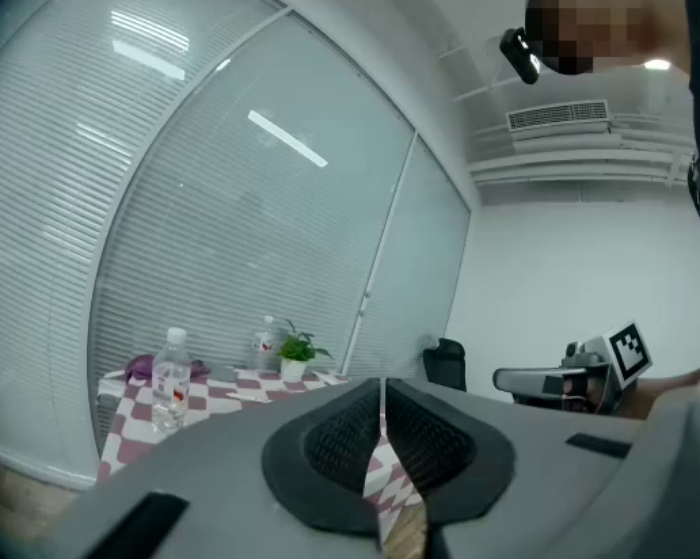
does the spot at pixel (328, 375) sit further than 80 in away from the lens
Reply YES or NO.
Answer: NO
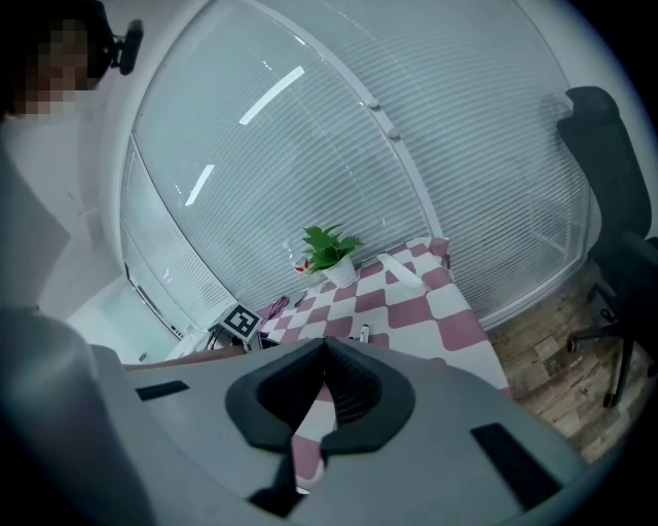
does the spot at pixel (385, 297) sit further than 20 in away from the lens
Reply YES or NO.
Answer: NO
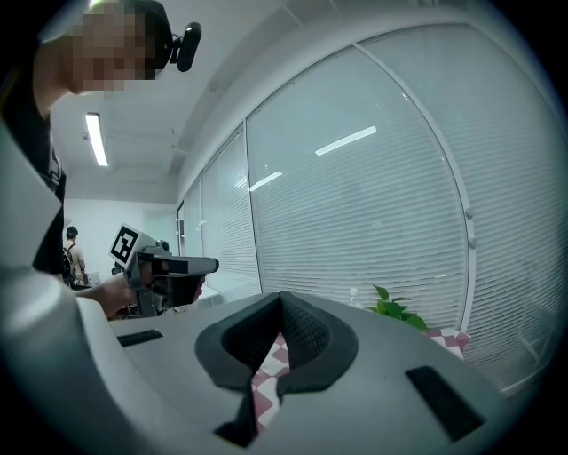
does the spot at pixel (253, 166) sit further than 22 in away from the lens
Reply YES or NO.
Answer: YES
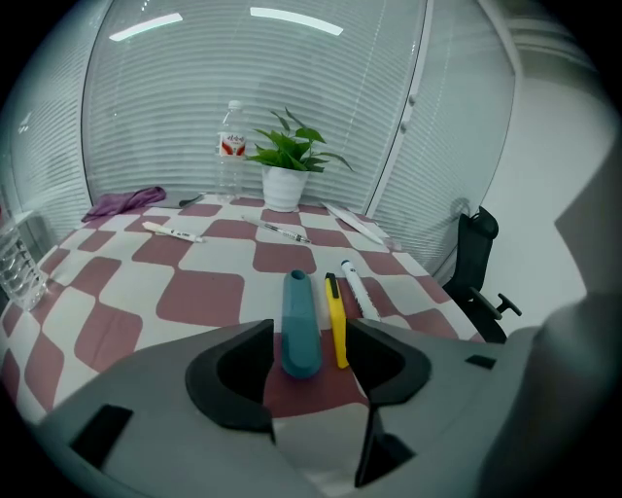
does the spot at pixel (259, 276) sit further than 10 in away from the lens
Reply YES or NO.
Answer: NO
